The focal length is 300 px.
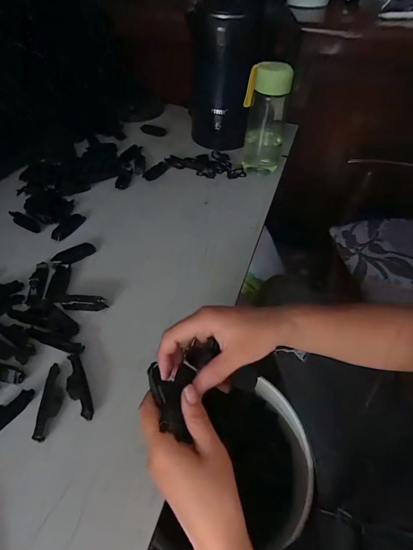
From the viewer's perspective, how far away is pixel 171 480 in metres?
0.236

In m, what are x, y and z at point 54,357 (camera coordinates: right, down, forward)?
(-0.187, 0.101, 0.370)

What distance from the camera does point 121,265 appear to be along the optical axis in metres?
0.475

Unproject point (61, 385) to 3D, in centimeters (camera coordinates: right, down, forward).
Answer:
(-16.6, 12.7, 34.5)

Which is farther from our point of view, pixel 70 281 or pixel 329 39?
pixel 329 39

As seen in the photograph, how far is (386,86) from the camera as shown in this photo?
0.761 m

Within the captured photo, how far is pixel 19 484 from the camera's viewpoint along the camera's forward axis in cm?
29.3

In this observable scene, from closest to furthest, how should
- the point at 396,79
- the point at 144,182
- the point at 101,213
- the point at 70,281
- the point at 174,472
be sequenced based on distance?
the point at 174,472
the point at 70,281
the point at 101,213
the point at 144,182
the point at 396,79

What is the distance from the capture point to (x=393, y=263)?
0.680 meters

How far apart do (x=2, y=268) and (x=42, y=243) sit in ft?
0.229

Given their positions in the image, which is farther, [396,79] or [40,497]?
[396,79]

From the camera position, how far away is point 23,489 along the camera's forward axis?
0.951 ft

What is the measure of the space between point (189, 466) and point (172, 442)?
0.072 ft

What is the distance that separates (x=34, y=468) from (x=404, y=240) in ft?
2.581

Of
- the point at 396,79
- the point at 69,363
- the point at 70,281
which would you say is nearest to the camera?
the point at 69,363

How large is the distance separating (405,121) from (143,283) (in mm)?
895

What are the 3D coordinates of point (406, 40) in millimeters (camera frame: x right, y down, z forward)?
(426, -499, 637)

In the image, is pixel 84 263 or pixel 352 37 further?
pixel 352 37

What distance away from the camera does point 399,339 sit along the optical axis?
329 millimetres

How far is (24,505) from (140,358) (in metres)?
0.172

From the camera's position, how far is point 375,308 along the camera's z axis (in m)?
0.335

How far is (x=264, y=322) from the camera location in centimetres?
28.3

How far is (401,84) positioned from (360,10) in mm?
199
